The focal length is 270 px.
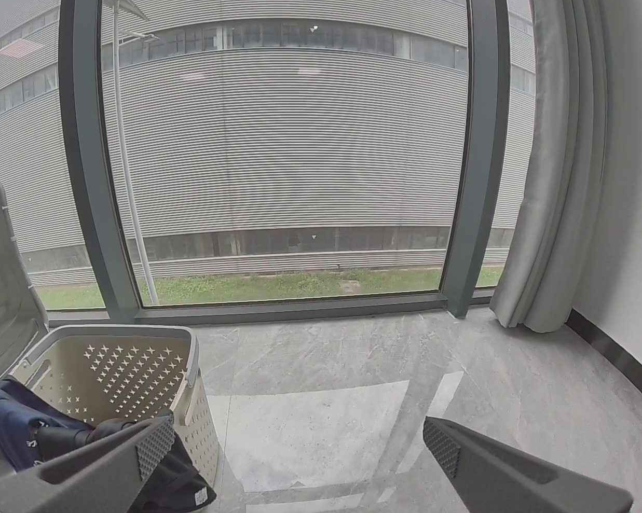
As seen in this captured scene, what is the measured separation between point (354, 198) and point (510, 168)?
73.0 centimetres

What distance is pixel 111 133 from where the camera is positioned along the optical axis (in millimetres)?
789

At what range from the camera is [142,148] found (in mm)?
839

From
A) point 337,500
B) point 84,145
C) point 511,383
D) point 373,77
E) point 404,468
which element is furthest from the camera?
point 373,77

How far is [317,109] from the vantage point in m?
0.919

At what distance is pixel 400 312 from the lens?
3.965 ft

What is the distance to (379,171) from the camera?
104.7cm

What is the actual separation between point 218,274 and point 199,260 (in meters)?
0.101

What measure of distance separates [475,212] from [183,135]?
115.4 cm

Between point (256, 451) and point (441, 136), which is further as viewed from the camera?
point (441, 136)

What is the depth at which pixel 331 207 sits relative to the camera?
1.066 metres

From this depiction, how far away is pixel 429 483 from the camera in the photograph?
19.31 inches

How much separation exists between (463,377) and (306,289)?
0.711m

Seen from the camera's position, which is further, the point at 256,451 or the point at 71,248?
the point at 71,248

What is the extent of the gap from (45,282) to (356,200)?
1.478 meters

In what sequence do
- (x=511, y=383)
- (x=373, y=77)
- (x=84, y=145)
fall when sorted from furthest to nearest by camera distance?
(x=373, y=77) > (x=511, y=383) > (x=84, y=145)

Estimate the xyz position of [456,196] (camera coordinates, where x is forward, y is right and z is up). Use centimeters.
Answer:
(114.5, 60.1, 27.0)

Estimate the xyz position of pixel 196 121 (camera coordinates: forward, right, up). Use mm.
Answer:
(850, -425, 490)

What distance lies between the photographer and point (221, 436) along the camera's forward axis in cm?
58.5

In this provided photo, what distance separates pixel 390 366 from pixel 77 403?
93.1 centimetres

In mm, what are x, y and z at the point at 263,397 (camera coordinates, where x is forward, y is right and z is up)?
(726, -165, -419)

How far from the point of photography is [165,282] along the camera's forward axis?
1.042 metres

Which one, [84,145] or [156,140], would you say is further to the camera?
[156,140]
